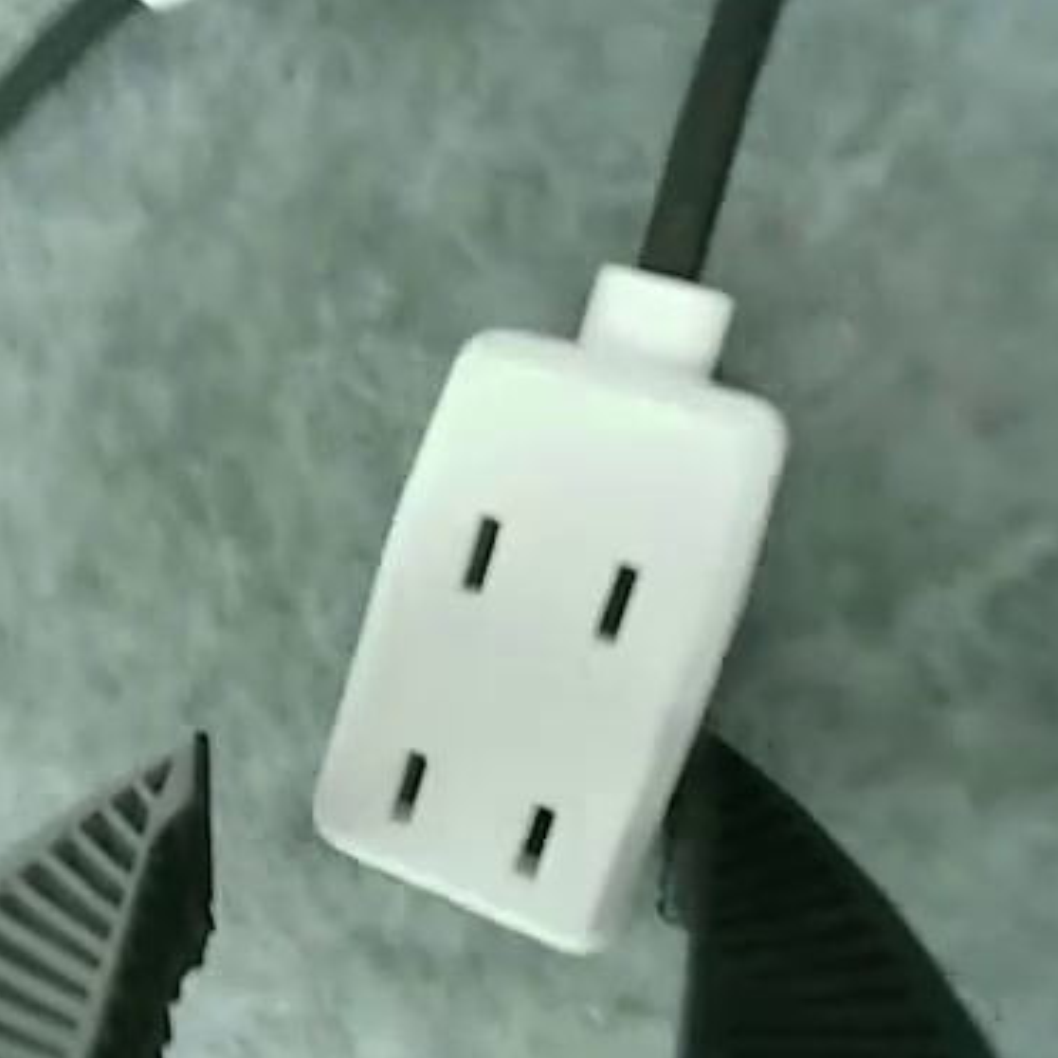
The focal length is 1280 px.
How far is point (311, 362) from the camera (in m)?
0.132
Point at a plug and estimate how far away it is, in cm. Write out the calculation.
Position in the image: (581, 516)
Edge pixels: (447, 896), (669, 280)
Size in the image = sqrt((669 - 447)**2 + (896 - 280)**2) = 655 px
Actual size ~ 5.2 cm
Distance from the camera = focal length * actual size / size in the image = 1280 * 5.2 / 655 = 10.2 cm
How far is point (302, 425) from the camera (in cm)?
13.3
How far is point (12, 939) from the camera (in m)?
0.096
